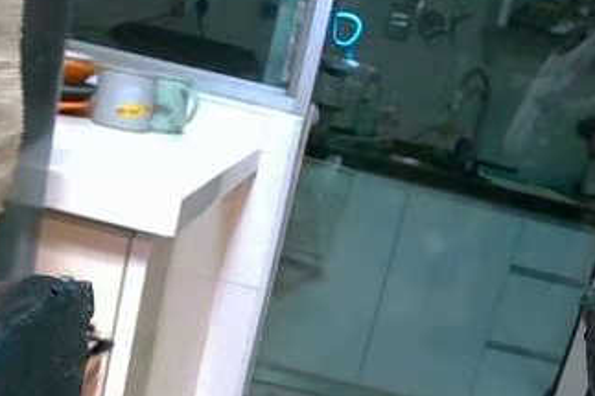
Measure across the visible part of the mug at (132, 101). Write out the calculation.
True span ≈ 7.3 cm
Edge pixels: (97, 94), (153, 106)
Span in pixels = √((153 - 97)² + (106 - 94)²) = 57 px
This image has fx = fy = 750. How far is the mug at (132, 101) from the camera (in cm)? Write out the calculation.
Depth = focal length × true span / span in pixels = 750 × 7.3 / 57 = 96.1 cm
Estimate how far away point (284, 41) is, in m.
1.24
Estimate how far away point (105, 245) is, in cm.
67.2
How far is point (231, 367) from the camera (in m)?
1.16
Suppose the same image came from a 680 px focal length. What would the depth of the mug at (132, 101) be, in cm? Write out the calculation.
Depth = focal length × true span / span in pixels = 680 × 7.3 / 57 = 87.1 cm
